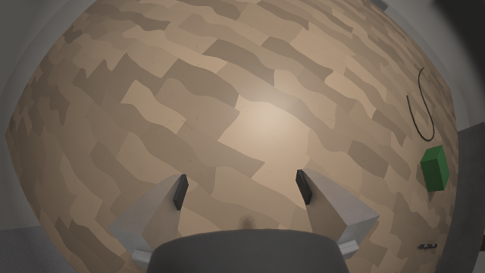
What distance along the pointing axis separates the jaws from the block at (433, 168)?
Roughly 1.8 inches
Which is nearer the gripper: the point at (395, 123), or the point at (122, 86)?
The point at (122, 86)
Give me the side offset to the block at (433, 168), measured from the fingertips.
14.8 inches to the right
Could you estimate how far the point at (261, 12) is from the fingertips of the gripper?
Roughly 11.5 inches
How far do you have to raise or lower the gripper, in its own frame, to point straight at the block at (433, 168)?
2.6 inches down
